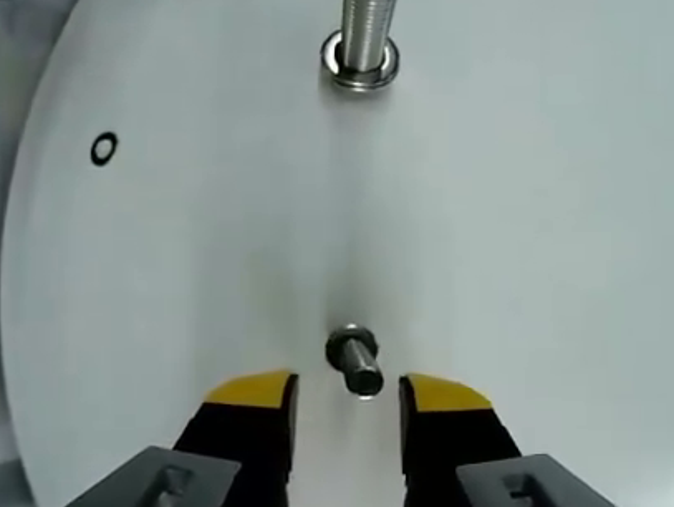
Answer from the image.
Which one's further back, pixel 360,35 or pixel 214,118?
pixel 214,118
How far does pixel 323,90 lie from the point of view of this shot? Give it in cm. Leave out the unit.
15.4
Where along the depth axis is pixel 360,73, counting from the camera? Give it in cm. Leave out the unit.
14.0
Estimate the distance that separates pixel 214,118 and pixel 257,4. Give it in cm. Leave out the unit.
8.0
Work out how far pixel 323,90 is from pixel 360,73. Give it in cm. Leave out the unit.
2.2
